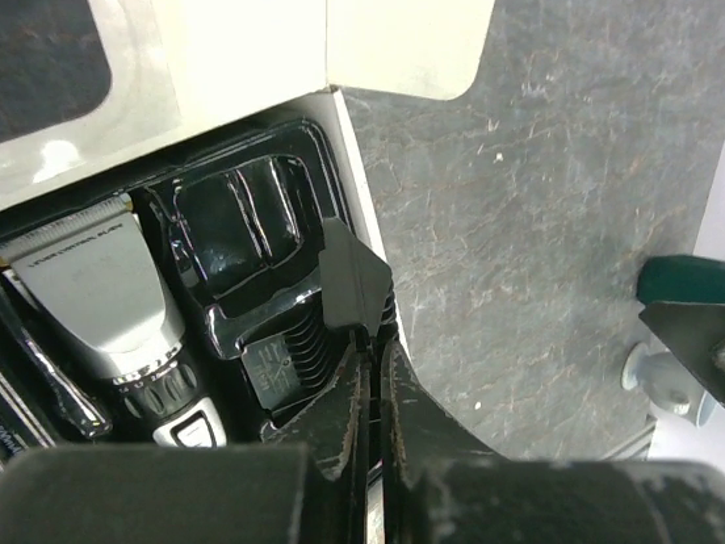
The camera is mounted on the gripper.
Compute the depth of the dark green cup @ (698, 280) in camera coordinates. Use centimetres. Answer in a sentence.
It's 53.7 centimetres away.
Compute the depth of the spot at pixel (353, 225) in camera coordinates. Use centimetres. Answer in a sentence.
It's 21.7 centimetres away.
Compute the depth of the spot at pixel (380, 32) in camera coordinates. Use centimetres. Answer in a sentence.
It's 16.0 centimetres away.
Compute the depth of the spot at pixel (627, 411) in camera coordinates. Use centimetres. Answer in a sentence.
It's 68.4 centimetres away.
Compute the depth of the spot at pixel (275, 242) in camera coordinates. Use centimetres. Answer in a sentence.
It's 21.5 centimetres away.
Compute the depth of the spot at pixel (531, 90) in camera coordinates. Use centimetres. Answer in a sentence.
It's 36.5 centimetres away.
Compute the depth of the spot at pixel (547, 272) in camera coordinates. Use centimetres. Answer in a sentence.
The camera is 44.6 centimetres from the spot at pixel (547, 272).
